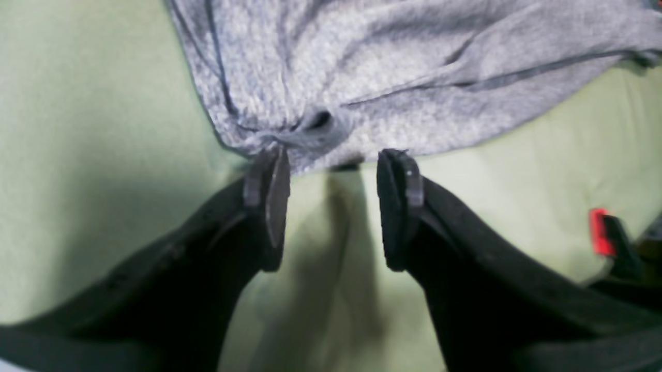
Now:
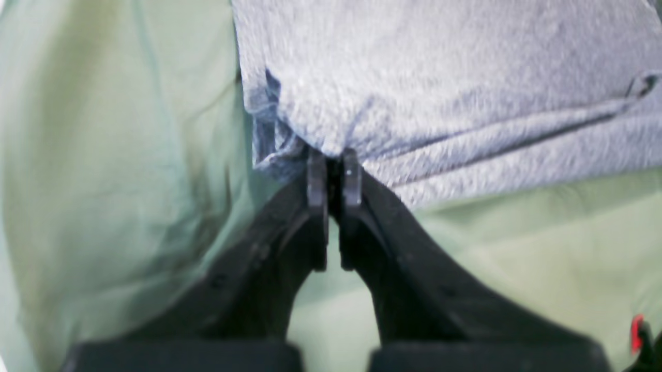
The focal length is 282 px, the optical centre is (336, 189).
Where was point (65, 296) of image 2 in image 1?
out of view
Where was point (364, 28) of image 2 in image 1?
out of view
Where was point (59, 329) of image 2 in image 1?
out of view
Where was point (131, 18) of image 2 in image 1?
out of view
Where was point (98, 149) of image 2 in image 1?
out of view
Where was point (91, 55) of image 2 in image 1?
out of view
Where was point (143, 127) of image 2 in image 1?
out of view
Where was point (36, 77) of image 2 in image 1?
out of view
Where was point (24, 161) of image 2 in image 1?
out of view
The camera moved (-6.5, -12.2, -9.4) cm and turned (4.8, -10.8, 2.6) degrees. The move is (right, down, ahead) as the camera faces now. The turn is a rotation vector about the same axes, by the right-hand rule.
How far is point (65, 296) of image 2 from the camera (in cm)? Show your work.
Match in image 1: out of view, so can't triangulate
Estimated depth ≈ 17.3 cm
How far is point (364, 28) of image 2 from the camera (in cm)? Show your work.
Match in image 1: out of view, so can't triangulate
Estimated depth ≈ 20.6 cm
